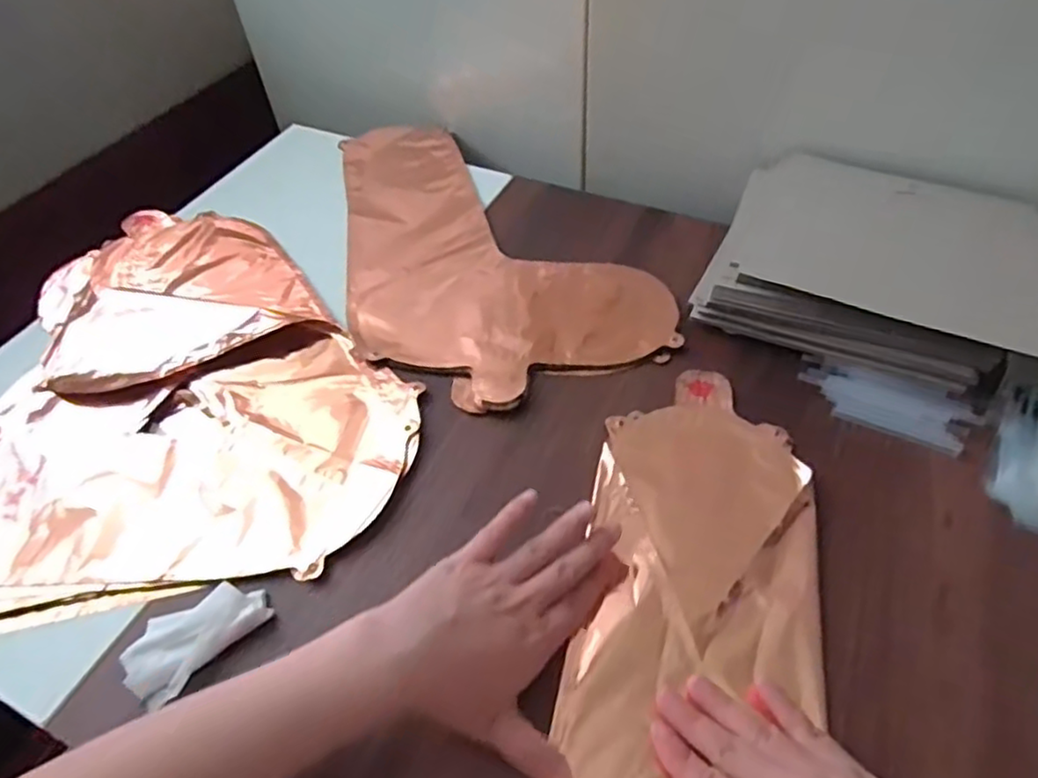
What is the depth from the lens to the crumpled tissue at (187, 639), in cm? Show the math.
Edge pixels: (135, 695), (263, 589)
Actual size across the line of sight ≈ 9.6 cm
Size in pixels = sqrt((263 - 135)^2 + (695 - 589)^2) = 166 px
Focal length ≈ 670 px
Depth = focal length * actual size / size in pixels = 670 * 9.6 / 166 = 38.7 cm
